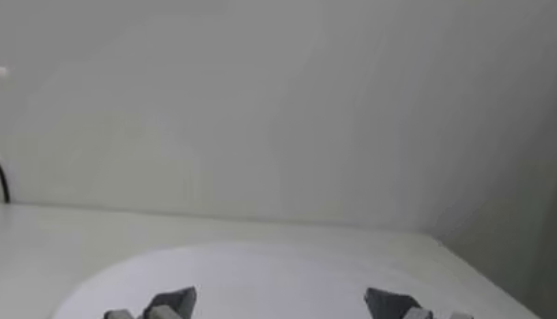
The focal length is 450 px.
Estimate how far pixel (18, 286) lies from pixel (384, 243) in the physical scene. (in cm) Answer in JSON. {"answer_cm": 45.4}
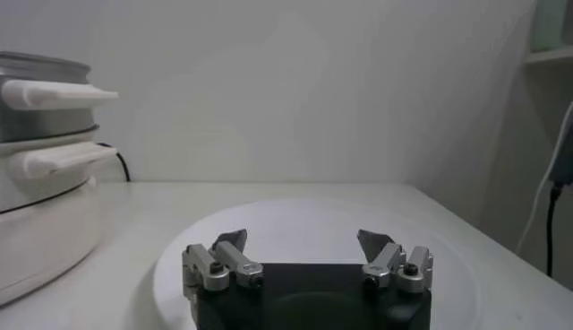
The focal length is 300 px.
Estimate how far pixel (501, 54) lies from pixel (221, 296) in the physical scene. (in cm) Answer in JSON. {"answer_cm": 76.3}
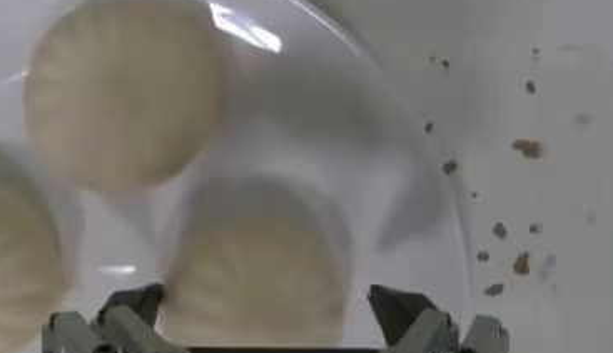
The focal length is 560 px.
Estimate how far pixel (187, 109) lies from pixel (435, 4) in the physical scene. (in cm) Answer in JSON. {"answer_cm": 12.7}
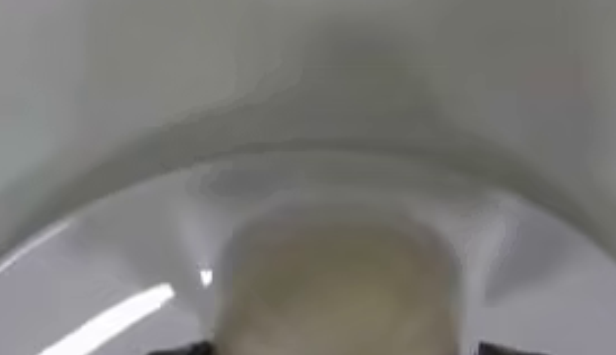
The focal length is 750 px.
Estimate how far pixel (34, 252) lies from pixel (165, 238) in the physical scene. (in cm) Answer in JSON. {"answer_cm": 3.9}
